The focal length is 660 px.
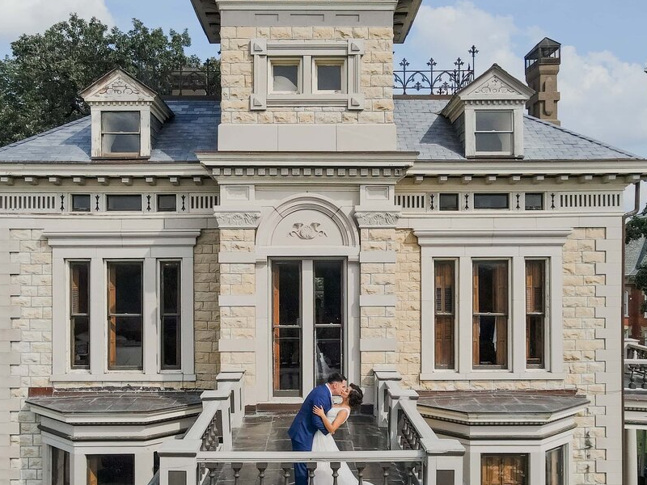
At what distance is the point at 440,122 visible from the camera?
15179 millimetres

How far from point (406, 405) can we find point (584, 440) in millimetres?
5739

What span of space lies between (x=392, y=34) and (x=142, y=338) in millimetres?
7826

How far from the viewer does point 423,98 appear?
1648 centimetres

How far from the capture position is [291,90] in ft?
43.1

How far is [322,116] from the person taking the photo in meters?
12.9

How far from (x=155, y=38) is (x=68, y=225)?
28201 millimetres

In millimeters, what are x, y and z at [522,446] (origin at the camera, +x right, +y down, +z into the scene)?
(3579, 3685, 11854)

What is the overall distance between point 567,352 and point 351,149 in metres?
6.10

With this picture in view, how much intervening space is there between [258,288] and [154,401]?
2934mm

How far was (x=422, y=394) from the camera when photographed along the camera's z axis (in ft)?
43.6

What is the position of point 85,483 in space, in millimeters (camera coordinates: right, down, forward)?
(-4412, 4473, 12007)

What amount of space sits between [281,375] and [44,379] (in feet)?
16.0

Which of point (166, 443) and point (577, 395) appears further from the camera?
point (577, 395)

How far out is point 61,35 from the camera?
3716 centimetres

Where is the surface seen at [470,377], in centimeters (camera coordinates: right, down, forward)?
(300, 277, 1346)

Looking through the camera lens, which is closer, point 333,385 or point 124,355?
point 333,385

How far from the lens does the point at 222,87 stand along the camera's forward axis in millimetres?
12709

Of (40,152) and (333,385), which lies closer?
(333,385)

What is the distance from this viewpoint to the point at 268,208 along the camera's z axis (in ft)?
41.4

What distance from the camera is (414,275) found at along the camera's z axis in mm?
13561
